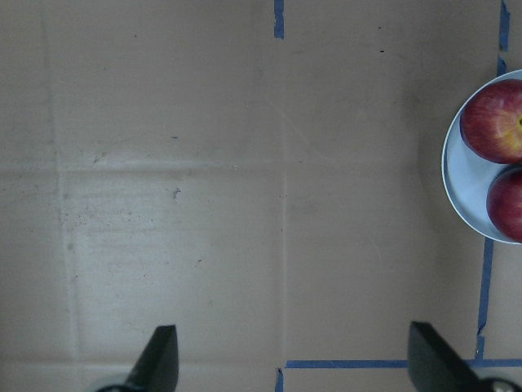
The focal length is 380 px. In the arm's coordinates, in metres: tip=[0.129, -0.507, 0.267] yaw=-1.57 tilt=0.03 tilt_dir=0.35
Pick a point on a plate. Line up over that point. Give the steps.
Plate: pixel (468, 175)
Going straight down, the gripper lands at: (277, 229)
Error right in the picture ≈ 0.206 m
Error up in the picture ≈ 0.058 m
Picture right, in the arm's axes = (cos(yaw), sin(yaw)) = (cos(-1.57), sin(-1.57)) = (0.001, -1.000)
Picture up, in the arm's axes = (-sin(yaw), cos(yaw)) = (1.000, 0.001)
Move = error right * picture right + error up * picture up = 0.206 * (0.001, -1.000) + 0.058 * (1.000, 0.001) = (0.058, -0.206) m
Target = tip + move = (0.129, -0.507) + (0.058, -0.206) = (0.187, -0.713) m
Length of the move = sqrt(0.058^2 + (-0.206)^2) = 0.214 m
Lined up before the move (within 0.02 m)? 0.214 >= 0.02, so no
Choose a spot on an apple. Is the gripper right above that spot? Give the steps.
Apple: pixel (492, 114)
Going straight down, the gripper lands at: (277, 229)
Error right in the picture ≈ 0.194 m
Error up in the picture ≈ 0.114 m
Picture right, in the arm's axes = (cos(yaw), sin(yaw)) = (cos(-1.57), sin(-1.57)) = (0.001, -1.000)
Picture up, in the arm's axes = (-sin(yaw), cos(yaw)) = (1.000, 0.001)
Move = error right * picture right + error up * picture up = 0.194 * (0.001, -1.000) + 0.114 * (1.000, 0.001) = (0.114, -0.194) m
Target = tip + move = (0.129, -0.507) + (0.114, -0.194) = (0.243, -0.701) m
Length of the move = sqrt(0.114^2 + (-0.194)^2) = 0.225 m
Lined up (within 0.02 m)? 0.225 >= 0.02, so no
